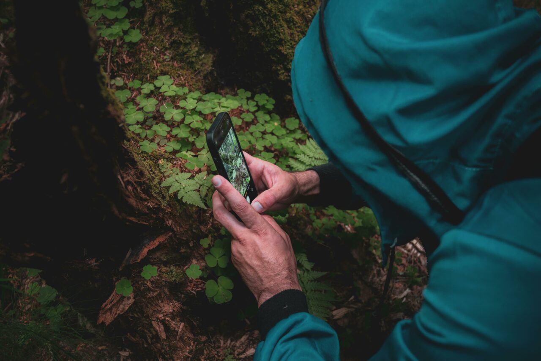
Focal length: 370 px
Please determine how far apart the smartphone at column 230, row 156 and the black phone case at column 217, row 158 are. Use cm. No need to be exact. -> 4 cm
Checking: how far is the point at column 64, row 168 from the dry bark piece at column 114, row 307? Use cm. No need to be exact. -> 23 cm
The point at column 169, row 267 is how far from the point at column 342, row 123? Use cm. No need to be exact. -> 32 cm
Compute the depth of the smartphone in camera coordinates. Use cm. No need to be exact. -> 52 cm
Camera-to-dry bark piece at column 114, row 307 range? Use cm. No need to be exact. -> 50 cm
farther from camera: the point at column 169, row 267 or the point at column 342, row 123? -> The point at column 169, row 267
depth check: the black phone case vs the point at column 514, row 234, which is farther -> The black phone case
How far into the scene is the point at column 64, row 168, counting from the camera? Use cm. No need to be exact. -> 36 cm
